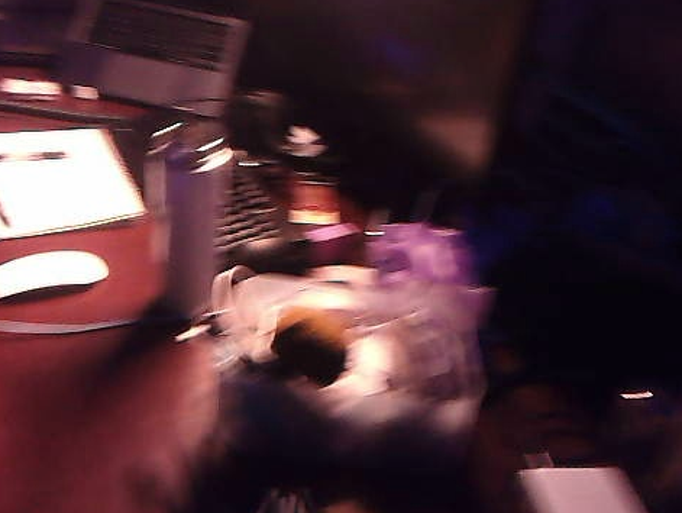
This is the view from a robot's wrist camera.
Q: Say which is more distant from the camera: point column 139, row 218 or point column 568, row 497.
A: Point column 139, row 218
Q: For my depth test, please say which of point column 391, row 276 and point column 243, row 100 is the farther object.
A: Point column 243, row 100
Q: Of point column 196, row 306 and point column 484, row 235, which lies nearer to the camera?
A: Point column 196, row 306
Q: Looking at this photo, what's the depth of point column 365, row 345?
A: About 0.603 m
